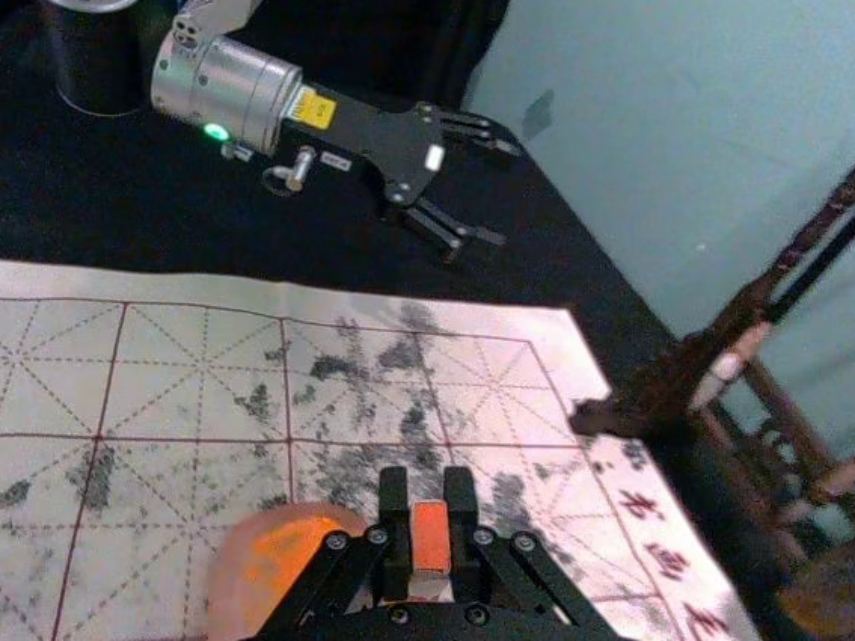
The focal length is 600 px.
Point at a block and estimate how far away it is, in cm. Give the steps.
Location: (430, 540)
Endpoints: (429, 501), (431, 572)
Size in pixels = √((431 - 429)² + (572 - 501)²) = 71 px
Actual size ≈ 1.6 cm
Distance = focal length × actual size / size in pixels = 600 × 1.6 / 71 = 13.5 cm
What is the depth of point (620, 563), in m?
0.335
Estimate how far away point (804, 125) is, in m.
0.441
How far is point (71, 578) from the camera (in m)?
0.250
